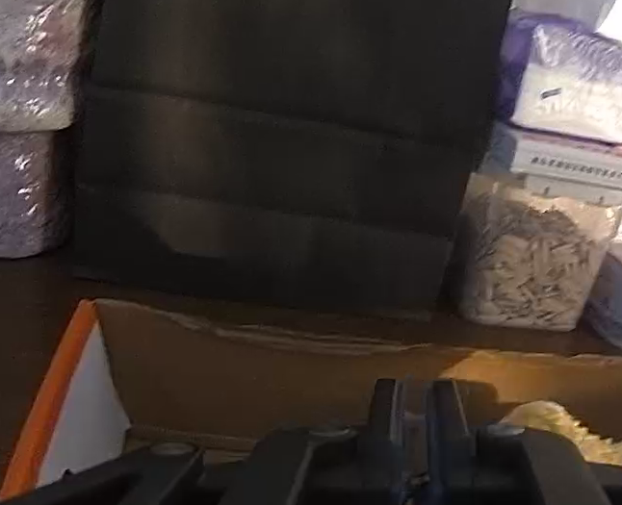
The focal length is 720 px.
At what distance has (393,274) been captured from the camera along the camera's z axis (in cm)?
49.1

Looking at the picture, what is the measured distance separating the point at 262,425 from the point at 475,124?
24.1 cm

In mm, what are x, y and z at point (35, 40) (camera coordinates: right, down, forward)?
(-174, -128, 411)

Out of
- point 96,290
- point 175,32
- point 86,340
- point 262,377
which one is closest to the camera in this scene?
point 86,340

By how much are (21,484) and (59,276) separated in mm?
292

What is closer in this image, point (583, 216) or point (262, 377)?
point (262, 377)

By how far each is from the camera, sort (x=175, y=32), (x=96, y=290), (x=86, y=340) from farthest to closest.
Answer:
1. (x=96, y=290)
2. (x=175, y=32)
3. (x=86, y=340)

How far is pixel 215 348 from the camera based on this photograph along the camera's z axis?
315mm

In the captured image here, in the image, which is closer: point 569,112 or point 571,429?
point 571,429

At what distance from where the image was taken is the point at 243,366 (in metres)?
0.319

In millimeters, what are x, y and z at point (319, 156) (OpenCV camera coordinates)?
(5, -62, 460)

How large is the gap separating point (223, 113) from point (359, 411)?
21.3cm

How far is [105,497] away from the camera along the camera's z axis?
0.085m

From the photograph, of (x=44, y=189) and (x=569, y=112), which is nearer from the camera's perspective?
(x=569, y=112)

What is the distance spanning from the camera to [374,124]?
45.4 centimetres

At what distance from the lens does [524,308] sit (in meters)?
0.509

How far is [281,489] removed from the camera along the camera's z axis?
3.30 inches

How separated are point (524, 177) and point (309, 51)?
6.33 inches

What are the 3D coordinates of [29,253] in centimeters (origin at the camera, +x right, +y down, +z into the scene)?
(-19.9, 0.2, 48.0)

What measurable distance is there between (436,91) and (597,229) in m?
0.159

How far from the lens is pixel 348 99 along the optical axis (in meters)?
0.448

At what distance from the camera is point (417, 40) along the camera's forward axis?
0.434m

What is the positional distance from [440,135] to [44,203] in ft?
0.899
